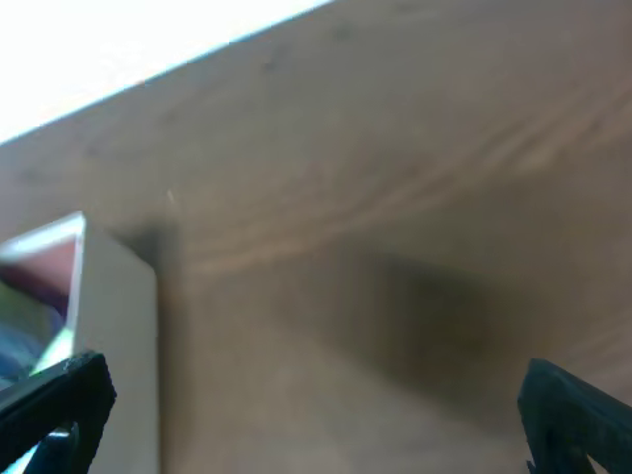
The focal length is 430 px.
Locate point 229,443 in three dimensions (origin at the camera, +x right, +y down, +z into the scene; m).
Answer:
(-0.057, 0.137, 0.282)

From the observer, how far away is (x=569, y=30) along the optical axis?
0.392m

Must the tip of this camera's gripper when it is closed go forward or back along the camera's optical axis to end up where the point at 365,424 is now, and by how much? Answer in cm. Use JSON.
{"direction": "forward", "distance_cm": 17.0}

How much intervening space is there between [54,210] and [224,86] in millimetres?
239

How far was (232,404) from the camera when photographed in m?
0.296

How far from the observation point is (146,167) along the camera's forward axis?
0.464 m

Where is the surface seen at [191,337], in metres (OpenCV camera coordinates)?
(-0.098, 0.079, 0.333)

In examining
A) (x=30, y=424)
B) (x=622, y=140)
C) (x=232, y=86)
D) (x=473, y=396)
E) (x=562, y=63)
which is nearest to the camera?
(x=30, y=424)

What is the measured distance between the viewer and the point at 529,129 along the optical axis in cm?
34.6

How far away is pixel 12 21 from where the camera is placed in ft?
1.579

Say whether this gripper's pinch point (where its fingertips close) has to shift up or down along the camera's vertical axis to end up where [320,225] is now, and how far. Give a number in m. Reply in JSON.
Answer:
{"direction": "up", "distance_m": 0.044}

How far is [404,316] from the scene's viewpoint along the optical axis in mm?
294

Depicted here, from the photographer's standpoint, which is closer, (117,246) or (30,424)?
(30,424)

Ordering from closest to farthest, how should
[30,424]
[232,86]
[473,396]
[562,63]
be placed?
[30,424], [473,396], [562,63], [232,86]

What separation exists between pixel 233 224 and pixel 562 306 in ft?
0.859

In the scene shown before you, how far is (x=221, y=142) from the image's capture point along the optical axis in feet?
1.475

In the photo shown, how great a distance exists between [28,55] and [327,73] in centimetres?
37.1

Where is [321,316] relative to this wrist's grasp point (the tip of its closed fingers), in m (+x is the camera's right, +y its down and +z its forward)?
(0.006, 0.023, 0.217)

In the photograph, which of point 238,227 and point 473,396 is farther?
point 238,227

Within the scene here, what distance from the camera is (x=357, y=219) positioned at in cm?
34.8

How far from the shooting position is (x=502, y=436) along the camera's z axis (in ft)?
0.792

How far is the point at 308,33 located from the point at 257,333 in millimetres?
373

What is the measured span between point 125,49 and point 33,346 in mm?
386

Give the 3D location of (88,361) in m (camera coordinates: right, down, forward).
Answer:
(-0.047, 0.026, 0.088)

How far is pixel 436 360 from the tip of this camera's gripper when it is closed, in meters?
0.200

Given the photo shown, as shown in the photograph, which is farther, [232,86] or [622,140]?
[232,86]

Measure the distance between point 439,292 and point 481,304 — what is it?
0.092ft
